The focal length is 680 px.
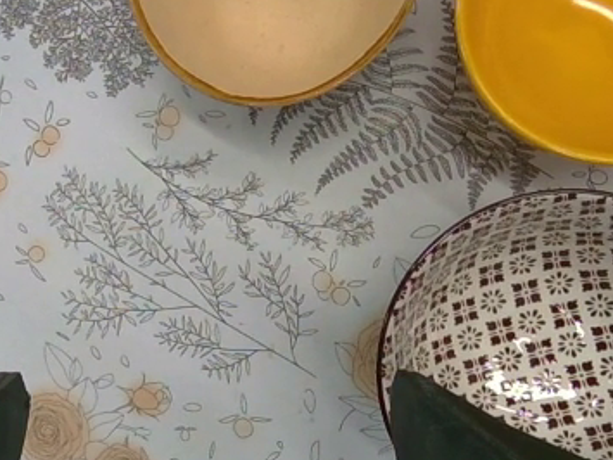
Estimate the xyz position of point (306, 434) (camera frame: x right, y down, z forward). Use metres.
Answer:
(0.000, 0.093, 0.304)

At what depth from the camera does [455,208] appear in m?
0.306

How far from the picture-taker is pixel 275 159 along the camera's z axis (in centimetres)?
31.4

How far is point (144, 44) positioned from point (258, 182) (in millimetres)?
86

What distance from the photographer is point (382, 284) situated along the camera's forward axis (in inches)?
12.06

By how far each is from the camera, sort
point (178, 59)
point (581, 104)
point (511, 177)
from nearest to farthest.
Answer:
point (178, 59), point (581, 104), point (511, 177)

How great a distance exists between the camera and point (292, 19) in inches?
12.14

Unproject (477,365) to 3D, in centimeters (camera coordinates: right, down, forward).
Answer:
(6.6, 5.4, 27.3)

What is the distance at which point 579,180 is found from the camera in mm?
303

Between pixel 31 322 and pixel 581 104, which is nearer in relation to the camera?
pixel 581 104

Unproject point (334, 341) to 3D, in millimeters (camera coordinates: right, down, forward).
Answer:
(12, 50, 306)

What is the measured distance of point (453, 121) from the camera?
30.9 centimetres

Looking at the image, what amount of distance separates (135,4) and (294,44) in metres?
0.077

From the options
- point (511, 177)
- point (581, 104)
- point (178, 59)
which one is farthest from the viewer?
point (511, 177)

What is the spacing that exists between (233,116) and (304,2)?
57 mm

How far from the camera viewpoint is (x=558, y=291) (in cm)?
27.1

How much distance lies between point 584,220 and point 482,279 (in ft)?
0.149

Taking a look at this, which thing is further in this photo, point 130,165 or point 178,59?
point 130,165

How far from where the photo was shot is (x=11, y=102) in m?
0.327

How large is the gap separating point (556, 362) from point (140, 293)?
0.181m

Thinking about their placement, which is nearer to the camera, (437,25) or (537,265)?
(537,265)

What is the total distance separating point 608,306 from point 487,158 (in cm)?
8.0

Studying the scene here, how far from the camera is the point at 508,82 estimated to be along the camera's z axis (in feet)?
0.915
